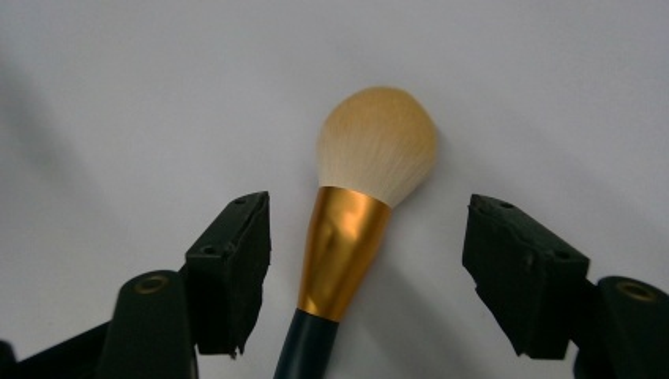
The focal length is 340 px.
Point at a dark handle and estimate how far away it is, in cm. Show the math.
Position in the image: (313, 332)
Edges: (284, 343), (329, 357)
Size in the image = √((329 − 284)² + (357 − 343)²) = 47 px
True size ≈ 1.7 cm
Distance from the camera = focal length × true size / size in the image = 340 × 1.7 / 47 = 12.3 cm
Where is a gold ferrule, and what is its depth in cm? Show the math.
Position in the image: (349, 217)
Edges: (317, 314), (358, 192)
Size in the image = √((358 − 317)² + (314 − 192)²) = 129 px
True size ≈ 4.6 cm
Distance from the camera = focal length × true size / size in the image = 340 × 4.6 / 129 = 12.1 cm
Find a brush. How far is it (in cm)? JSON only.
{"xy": [377, 139], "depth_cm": 12.8}
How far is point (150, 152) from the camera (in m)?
0.169
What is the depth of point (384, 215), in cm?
13.0
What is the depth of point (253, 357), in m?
0.132
